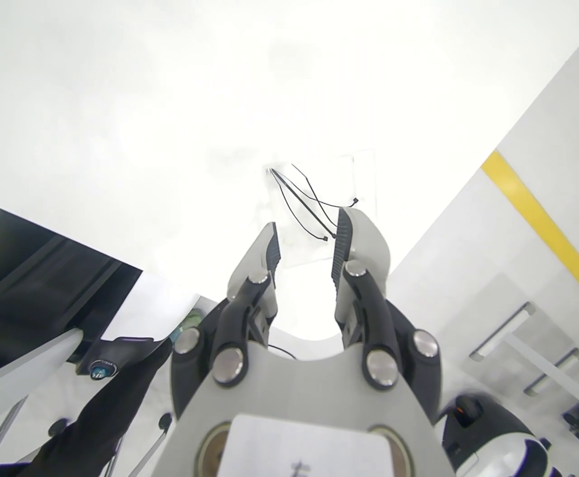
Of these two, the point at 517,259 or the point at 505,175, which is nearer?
the point at 505,175

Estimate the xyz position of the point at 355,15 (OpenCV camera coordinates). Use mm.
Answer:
(42, -178, 173)

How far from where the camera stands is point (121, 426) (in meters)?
0.556

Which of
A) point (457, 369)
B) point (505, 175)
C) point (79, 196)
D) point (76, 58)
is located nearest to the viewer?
point (76, 58)

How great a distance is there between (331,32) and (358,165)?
0.376 feet

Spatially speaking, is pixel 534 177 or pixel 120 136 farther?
pixel 534 177

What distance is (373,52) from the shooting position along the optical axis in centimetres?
18.2

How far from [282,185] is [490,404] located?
77.27 inches

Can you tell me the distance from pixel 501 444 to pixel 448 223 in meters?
1.228

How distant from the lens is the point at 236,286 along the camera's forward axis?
0.280 feet

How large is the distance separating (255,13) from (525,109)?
284 mm

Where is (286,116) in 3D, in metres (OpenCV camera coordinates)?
(-0.019, -0.099, 0.187)

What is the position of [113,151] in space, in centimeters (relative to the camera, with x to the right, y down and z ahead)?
(-16.9, -6.2, 17.6)

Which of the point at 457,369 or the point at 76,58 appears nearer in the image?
the point at 76,58

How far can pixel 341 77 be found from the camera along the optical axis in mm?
184

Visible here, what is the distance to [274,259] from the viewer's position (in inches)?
4.29

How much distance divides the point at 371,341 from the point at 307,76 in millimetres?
207

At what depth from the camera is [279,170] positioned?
200 mm

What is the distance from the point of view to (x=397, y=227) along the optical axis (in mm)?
234

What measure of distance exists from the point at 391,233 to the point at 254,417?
221 mm

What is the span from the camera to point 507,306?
1.199 metres

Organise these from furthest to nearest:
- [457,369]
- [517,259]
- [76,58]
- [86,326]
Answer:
[457,369] → [517,259] → [86,326] → [76,58]

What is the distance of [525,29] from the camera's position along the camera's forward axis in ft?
0.635
